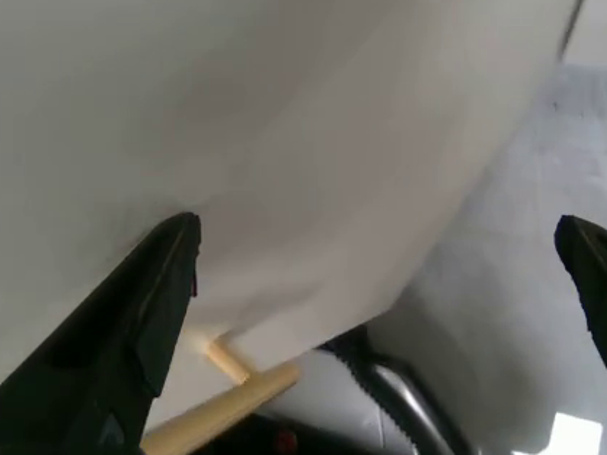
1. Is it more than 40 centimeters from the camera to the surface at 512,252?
yes
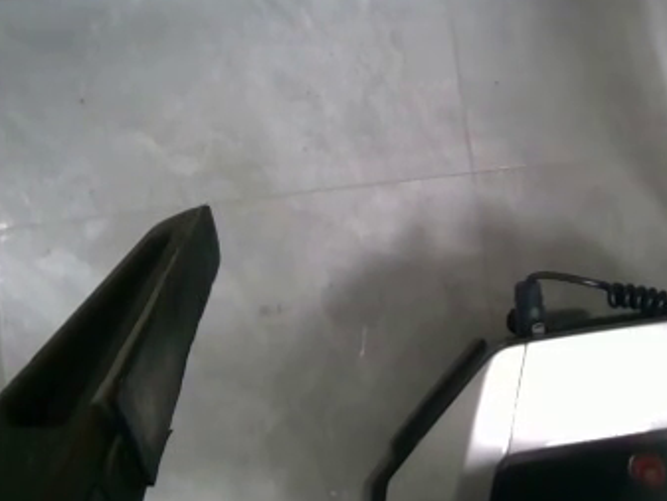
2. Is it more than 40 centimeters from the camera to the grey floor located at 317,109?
yes
